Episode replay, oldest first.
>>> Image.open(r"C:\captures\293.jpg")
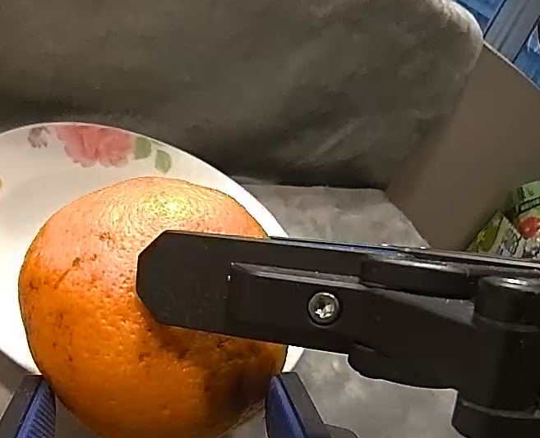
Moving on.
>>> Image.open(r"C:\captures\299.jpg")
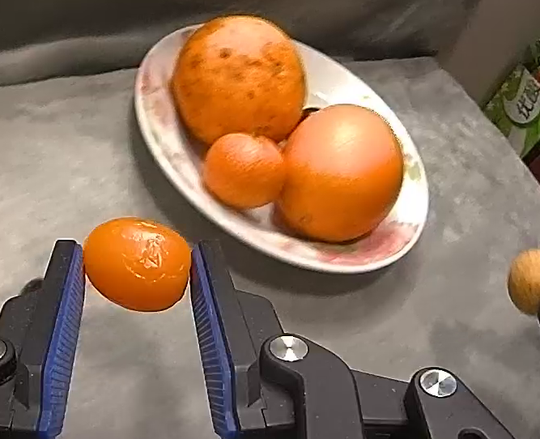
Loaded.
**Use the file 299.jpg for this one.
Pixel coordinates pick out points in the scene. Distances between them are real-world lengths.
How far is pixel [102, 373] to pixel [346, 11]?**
The distance separating pixel [102, 373] and pixel [346, 11] is roughly 12.6 in.

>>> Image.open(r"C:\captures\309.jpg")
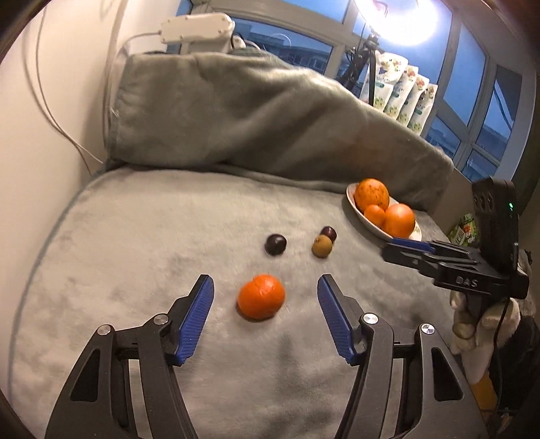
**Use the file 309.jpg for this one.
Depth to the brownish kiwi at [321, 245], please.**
The brownish kiwi at [321, 245] sits 9.6 in from the camera.

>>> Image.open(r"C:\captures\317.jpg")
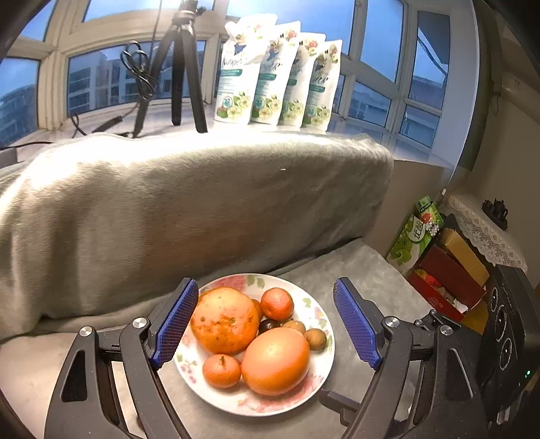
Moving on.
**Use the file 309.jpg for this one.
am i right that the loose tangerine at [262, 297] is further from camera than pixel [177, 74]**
no

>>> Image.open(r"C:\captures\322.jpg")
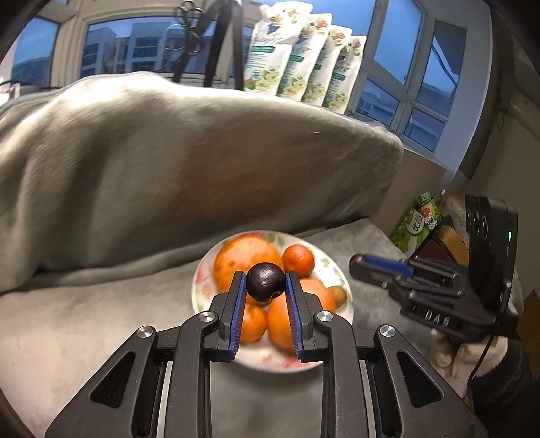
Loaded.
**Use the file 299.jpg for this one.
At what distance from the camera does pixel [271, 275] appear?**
The distance from the camera to pixel [271, 275] comes out to 9.4 in.

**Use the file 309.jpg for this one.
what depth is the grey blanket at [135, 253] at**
Along the camera's viewing axis, the grey blanket at [135, 253] is 7.1 in out.

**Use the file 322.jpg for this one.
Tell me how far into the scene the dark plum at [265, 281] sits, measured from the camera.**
The dark plum at [265, 281] appears at a camera distance of 4.3 in.

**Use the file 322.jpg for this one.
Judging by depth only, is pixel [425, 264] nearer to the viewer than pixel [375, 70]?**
yes

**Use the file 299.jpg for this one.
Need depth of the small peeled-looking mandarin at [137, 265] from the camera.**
The distance from the camera to the small peeled-looking mandarin at [137, 265] is 4.5 in.

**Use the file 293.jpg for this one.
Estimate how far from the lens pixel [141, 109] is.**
The estimated depth of pixel [141, 109] from the camera is 11.6 in.

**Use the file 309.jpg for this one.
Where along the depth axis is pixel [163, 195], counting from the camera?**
Pixel [163, 195] has a depth from the camera of 10.1 in.

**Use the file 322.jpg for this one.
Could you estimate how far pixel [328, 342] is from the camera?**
In camera coordinates, pixel [328, 342] has a depth of 2.6 in.

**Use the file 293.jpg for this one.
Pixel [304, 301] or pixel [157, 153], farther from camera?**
Between pixel [157, 153] and pixel [304, 301], the one that lies farther from the camera is pixel [157, 153].

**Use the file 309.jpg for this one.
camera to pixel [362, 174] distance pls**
Measured from the camera, pixel [362, 174] is 15.8 in away.

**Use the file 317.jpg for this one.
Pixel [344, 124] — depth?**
The distance between the lens and pixel [344, 124] is 48.1 in.

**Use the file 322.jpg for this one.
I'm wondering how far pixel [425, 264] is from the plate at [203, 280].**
As the crow flies, the plate at [203, 280] to pixel [425, 264] is 9.1 in.

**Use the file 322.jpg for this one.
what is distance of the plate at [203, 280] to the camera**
Looking through the camera, the plate at [203, 280] is about 7.9 in away.

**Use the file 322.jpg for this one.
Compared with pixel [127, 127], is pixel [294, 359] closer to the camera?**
no

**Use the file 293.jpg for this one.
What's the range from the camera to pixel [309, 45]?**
Pixel [309, 45] sits 12.8 in from the camera.

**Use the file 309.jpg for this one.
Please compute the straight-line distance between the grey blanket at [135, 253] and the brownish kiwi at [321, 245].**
Going straight from the grey blanket at [135, 253] to the brownish kiwi at [321, 245] covers 8.3 in.

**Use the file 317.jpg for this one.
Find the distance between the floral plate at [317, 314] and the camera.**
Measured from the camera, the floral plate at [317, 314] is 9.1 in away.

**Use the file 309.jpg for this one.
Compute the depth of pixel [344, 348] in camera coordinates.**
The depth of pixel [344, 348] is 2.6 in.

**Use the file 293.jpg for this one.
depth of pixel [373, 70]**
Looking through the camera, pixel [373, 70] is about 14.7 in away.

